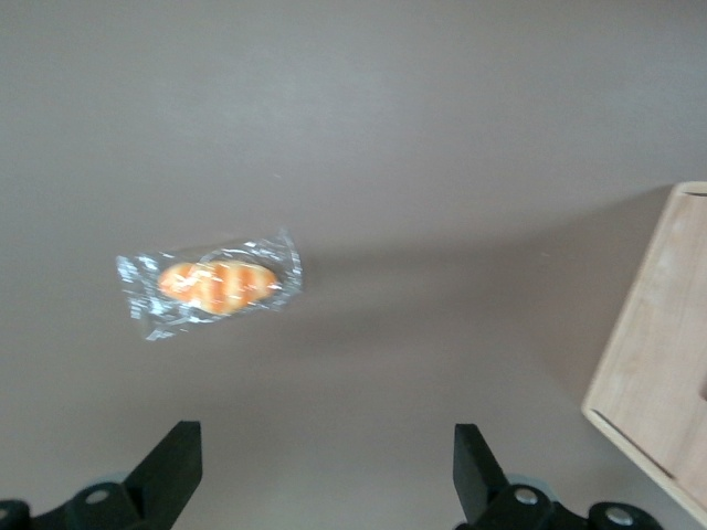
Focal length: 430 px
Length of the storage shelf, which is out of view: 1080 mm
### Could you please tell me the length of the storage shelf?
The storage shelf is 1080 mm long.

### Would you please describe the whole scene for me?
A golden-brown bread roll in a clear wrapper lies on a plain grey surface. Part of a pale wooden, box-like object is at the right edge, casting a shadow across the surface. Two black gripper fingers reach in from the bottom of the view.

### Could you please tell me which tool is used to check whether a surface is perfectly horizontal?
A spirit level

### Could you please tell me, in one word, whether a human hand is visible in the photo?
No

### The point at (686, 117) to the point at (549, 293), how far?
27.0 cm

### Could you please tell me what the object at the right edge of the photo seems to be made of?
It seems to be made of light-coloured wood.

